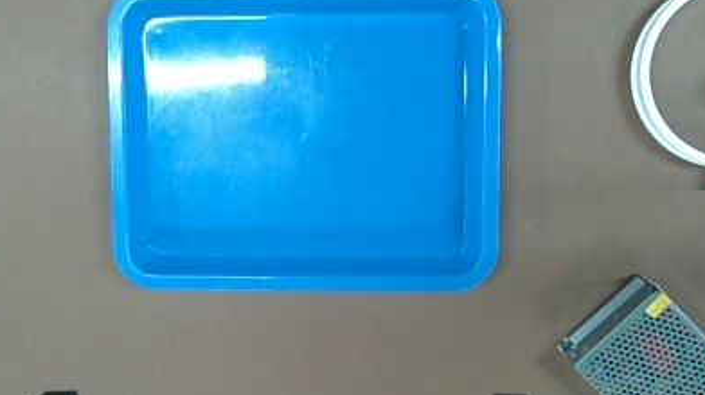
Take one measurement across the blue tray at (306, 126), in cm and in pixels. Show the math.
Real size ~ 32.9 cm
Opposite edges: (112, 135), (497, 135)
Size in pixels = 497 - 112 = 385 px
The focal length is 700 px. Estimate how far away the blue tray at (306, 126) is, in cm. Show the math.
Distance from the camera = focal length * real size / size in pixels = 700 * 32.9 / 385 = 59.8 cm
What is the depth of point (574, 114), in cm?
61.3
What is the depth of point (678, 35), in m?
0.604
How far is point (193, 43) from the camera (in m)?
0.616
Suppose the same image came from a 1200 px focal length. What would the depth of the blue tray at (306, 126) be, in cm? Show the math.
Distance from the camera = focal length * real size / size in pixels = 1200 * 32.9 / 385 = 102.5 cm
